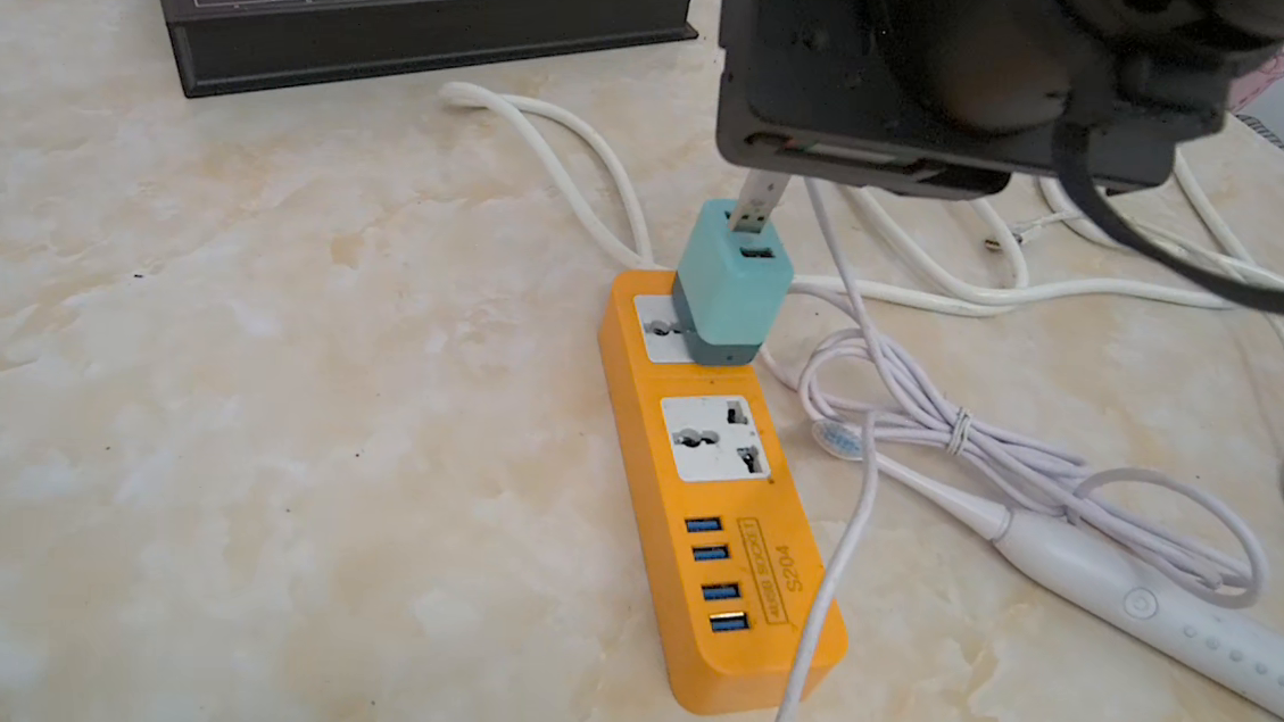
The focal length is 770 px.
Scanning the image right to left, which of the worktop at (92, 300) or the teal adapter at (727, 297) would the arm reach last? the worktop
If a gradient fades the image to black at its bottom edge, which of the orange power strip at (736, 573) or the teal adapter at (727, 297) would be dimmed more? the orange power strip
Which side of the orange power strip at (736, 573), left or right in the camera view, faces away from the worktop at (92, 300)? right
